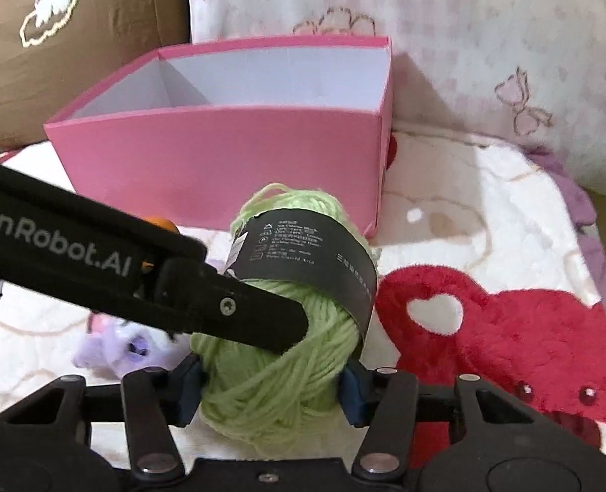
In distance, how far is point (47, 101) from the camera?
441 mm

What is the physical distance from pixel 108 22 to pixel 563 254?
550mm

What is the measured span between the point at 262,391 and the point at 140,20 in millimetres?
469

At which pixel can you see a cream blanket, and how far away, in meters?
(472, 202), 0.299 meters

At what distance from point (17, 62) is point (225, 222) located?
0.49 meters

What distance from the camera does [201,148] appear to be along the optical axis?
24.8 cm

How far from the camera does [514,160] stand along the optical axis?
0.34 m

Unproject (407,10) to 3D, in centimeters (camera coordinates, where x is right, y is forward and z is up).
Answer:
(11.4, 32.9, 24.7)

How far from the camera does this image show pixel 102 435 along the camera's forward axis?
0.576 feet

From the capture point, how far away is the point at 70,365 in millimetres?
215

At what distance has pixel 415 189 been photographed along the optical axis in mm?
318

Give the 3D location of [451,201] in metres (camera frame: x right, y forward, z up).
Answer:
(0.126, 0.302, 0.039)

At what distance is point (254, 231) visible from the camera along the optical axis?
143mm

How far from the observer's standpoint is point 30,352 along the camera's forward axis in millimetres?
222

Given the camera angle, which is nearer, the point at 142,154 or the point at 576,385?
the point at 576,385

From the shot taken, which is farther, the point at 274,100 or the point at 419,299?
the point at 274,100

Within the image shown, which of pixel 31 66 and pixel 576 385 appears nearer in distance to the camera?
pixel 576 385

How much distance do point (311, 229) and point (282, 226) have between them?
11mm
